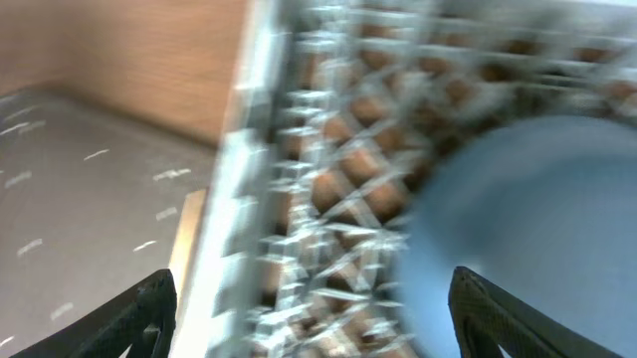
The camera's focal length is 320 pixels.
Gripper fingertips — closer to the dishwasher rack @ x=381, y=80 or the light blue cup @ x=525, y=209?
The light blue cup

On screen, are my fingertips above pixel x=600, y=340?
Yes

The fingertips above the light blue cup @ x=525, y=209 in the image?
No

